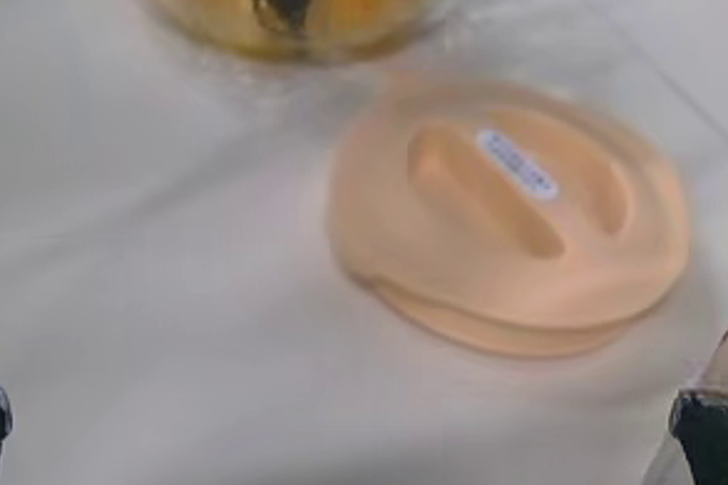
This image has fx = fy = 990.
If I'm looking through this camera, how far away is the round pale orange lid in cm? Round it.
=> 34 centimetres
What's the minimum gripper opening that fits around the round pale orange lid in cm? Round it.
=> 12 centimetres
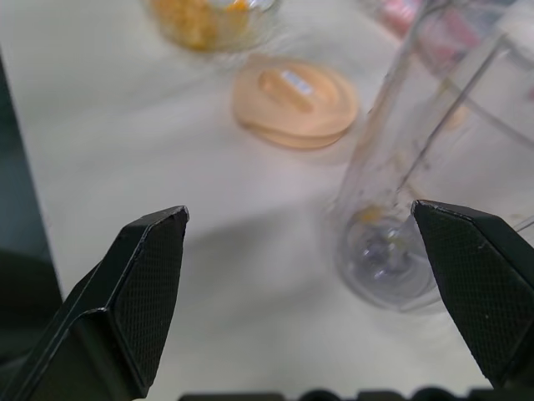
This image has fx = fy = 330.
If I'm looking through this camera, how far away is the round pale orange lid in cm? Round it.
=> 32 centimetres
